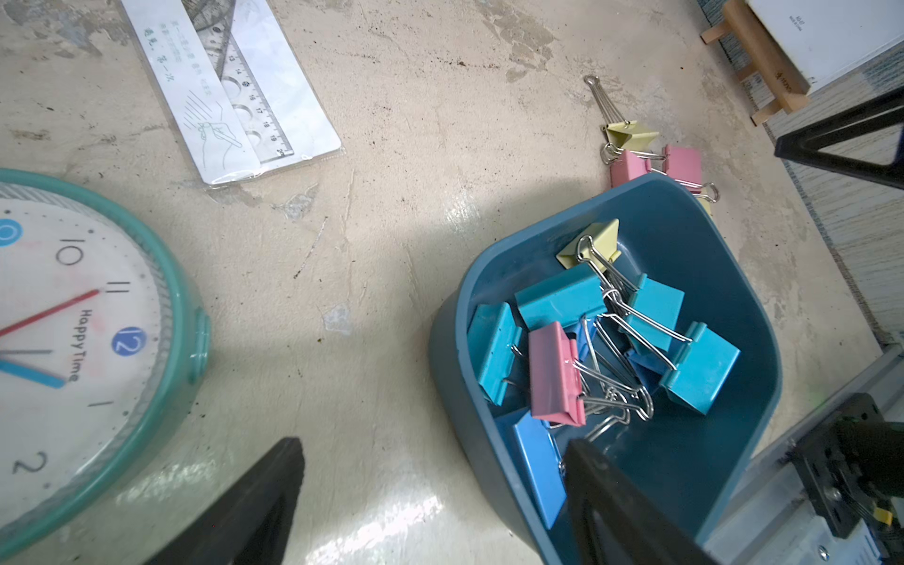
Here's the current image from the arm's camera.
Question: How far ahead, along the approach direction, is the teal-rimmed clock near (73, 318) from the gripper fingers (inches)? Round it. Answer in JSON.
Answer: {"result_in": 1}

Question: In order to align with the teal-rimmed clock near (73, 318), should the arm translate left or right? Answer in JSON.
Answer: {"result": "left"}

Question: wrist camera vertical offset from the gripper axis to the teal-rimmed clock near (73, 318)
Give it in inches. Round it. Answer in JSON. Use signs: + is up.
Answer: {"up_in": 1}

